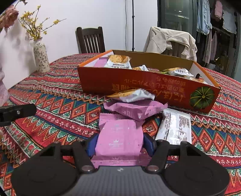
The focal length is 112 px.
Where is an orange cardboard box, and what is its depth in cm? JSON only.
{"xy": [135, 84], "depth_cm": 22.1}
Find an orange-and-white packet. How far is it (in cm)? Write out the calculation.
Pixel: (134, 95)
Edges: (111, 98), (151, 93)
Apparent size = sqrt((151 - 111)^2 + (98 - 93)^2) = 40 px
True size: about 7.1 cm
Depth = focal length * true size / apparent size = 112 * 7.1 / 40 = 19.9 cm
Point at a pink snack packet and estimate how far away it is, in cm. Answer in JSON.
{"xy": [119, 134], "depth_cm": 13.0}
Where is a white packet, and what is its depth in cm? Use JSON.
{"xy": [175, 128], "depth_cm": 16.7}
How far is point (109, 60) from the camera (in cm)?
24.9
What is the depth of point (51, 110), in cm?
22.4
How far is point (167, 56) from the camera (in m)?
0.350
